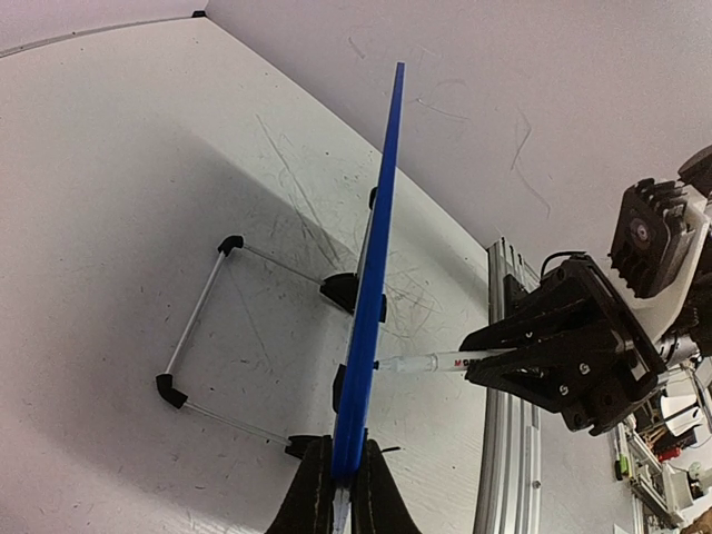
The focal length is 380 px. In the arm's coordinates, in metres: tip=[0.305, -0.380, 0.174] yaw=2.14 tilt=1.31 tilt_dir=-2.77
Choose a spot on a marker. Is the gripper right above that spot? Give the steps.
Marker: at (434, 362)
Spot straight below the gripper: (192, 501)
Gap right in the picture ~ 0.067 m
Gap up in the picture ~ 0.060 m
Picture right, in the arm's axes = (cos(yaw), sin(yaw)) = (cos(2.14), sin(2.14)) = (-0.539, 0.842)
Picture up, in the arm's axes = (-sin(yaw), cos(yaw)) = (-0.842, -0.539)
Move = gap right * picture right + gap up * picture up = 0.067 * (-0.539, 0.842) + 0.060 * (-0.842, -0.539) = (-0.087, 0.024) m
New position = tip + move = (0.305, -0.380) + (-0.087, 0.024) = (0.218, -0.356) m
Distance to move = sqrt((-0.087)**2 + 0.024**2) = 0.090 m
Lined up (within 0.02 m)? 0.090 >= 0.02, so no
